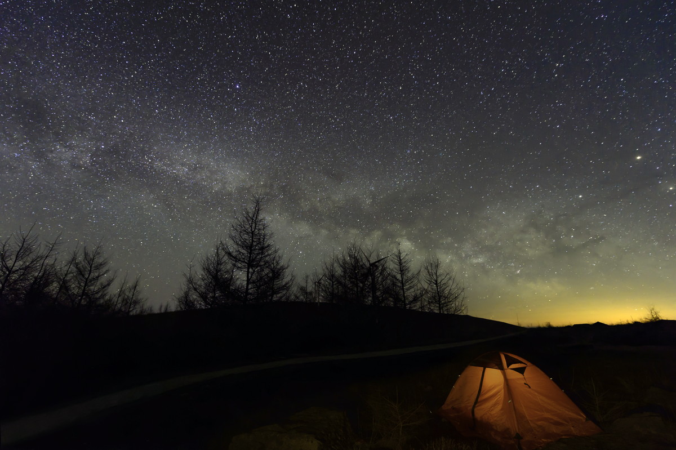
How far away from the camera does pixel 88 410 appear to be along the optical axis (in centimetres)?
923

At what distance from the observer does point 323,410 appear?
10.3m

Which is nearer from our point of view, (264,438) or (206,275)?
(264,438)

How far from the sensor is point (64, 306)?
854 inches

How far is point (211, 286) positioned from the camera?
26203mm

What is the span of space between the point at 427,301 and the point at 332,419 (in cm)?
3524

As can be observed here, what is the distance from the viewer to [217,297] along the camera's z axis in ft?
84.2

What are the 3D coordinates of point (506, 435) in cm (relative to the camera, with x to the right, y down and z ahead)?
(477, 594, 891)

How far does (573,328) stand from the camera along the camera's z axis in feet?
157

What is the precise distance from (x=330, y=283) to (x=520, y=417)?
1190 inches

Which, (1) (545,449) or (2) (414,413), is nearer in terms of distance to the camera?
(1) (545,449)

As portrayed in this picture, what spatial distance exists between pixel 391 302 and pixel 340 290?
6.11 metres

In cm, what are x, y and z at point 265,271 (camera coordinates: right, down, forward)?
(-604, 386, 2631)

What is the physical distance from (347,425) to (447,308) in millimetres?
37170

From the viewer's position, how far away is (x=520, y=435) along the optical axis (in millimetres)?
8664

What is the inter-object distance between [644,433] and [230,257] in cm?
2466

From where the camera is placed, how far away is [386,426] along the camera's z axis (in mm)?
9320

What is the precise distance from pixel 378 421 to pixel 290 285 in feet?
62.8

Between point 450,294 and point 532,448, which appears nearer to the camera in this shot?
point 532,448

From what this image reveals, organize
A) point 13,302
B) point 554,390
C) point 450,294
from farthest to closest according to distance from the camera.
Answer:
1. point 450,294
2. point 13,302
3. point 554,390

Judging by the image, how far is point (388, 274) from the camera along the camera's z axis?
38.7m

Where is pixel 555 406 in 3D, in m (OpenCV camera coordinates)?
(6.32, 5.30, 9.17)

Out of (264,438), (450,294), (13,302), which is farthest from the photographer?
(450,294)
